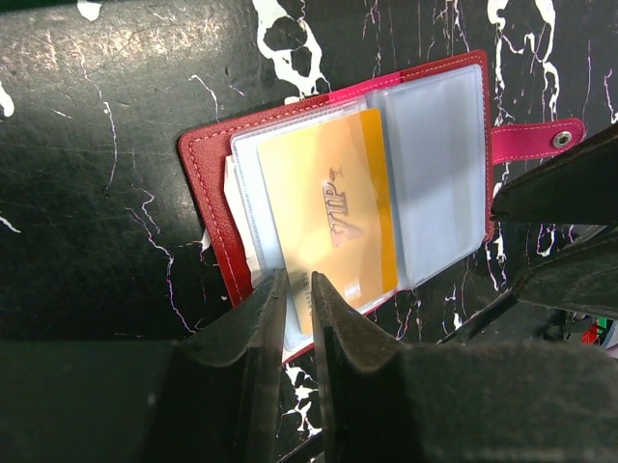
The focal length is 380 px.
If the metal snap stud @ [561, 140] were removed, would the number of items to the right of the gripper, from the camera's view, go down? Yes.
Relative to the metal snap stud @ [561, 140], is the camera's pointing error a leftward one? Yes.
In a top-bottom mirrored copy of this photo, which side shows the dark red bifold card holder @ [439, 164], right or left? Right.
